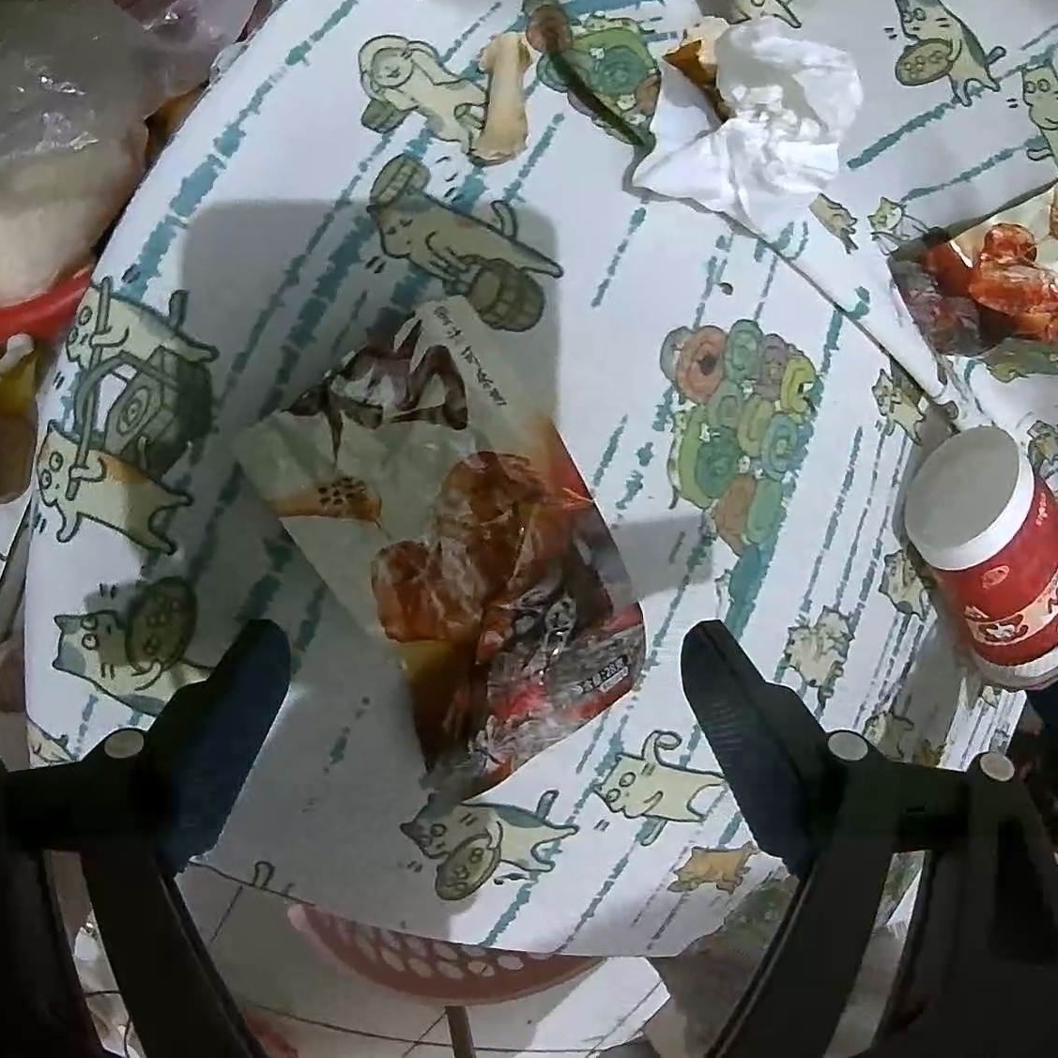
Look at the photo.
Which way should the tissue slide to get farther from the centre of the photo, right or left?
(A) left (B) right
B
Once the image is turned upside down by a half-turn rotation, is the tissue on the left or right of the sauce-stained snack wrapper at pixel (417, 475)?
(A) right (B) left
B
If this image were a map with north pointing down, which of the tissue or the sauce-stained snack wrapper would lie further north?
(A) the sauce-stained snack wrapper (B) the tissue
A
